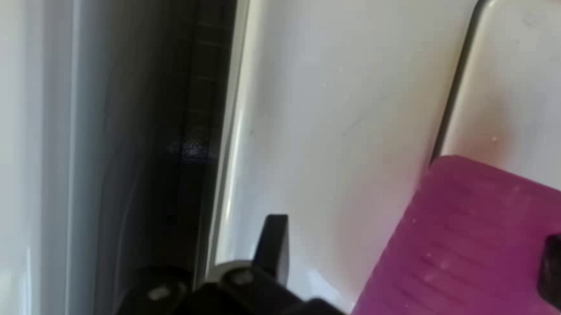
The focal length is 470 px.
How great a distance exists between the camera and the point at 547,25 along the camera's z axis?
183 millimetres

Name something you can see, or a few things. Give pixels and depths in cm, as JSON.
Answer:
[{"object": "purple tumbler", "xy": [474, 255], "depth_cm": 14.5}]

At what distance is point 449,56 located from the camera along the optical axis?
181 mm

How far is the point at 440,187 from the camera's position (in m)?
0.16

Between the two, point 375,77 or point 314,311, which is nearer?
point 314,311

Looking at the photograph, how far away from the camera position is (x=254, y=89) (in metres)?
0.17

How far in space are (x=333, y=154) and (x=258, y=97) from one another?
0.04 m

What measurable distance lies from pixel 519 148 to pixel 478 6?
2.51 inches

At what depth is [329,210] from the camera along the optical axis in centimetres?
19.3

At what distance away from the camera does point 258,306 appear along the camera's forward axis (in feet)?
0.34

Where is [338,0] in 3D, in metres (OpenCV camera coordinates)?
(0.021, -0.056, 0.169)

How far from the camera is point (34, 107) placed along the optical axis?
170 millimetres

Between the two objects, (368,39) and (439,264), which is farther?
(368,39)

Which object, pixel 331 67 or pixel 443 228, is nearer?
pixel 443 228

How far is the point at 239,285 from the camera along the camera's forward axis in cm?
11.2

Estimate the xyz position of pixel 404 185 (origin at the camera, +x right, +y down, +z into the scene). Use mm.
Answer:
(53, 12, 195)

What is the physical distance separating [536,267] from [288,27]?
0.380ft

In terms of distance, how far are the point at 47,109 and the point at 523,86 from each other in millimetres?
184
